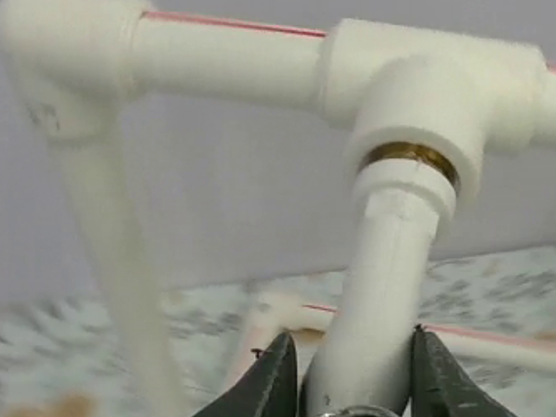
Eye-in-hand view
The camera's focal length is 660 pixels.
farther from lens, the point at column 104, row 259 or the point at column 157, row 216: The point at column 157, row 216
the point at column 216, row 94 depth value: 21 cm
camera-nearest of the point at column 431, row 190 and the point at column 543, row 271: The point at column 431, row 190
straight-line distance the point at column 216, row 94 to the point at column 157, row 216: 39 cm
lens-to-point at column 505, row 180 distance: 60 cm
